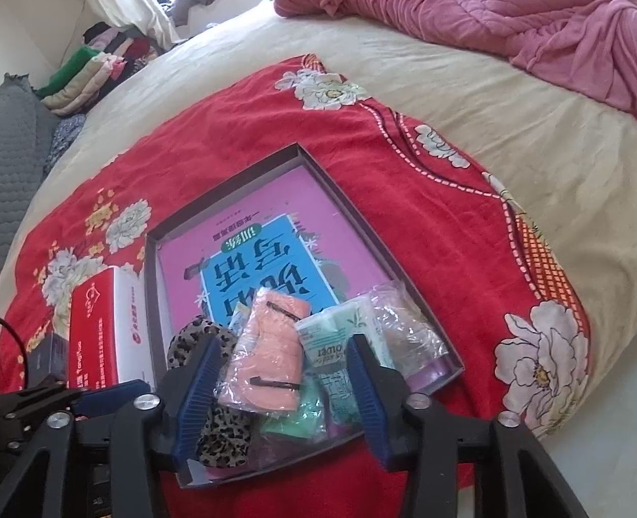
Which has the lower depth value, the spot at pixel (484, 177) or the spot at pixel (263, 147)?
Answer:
spot at pixel (484, 177)
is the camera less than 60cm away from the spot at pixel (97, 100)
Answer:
No
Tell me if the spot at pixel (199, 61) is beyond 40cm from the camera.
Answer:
Yes
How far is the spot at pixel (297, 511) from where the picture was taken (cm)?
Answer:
17.7
